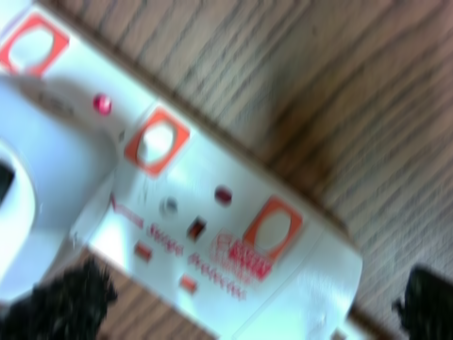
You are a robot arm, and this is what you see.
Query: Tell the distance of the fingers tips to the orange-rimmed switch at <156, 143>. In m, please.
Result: 0.061
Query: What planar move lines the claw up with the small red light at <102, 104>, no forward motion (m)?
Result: left by 0.057, then up by 0.046
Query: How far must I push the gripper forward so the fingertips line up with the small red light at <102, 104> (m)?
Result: 0.037
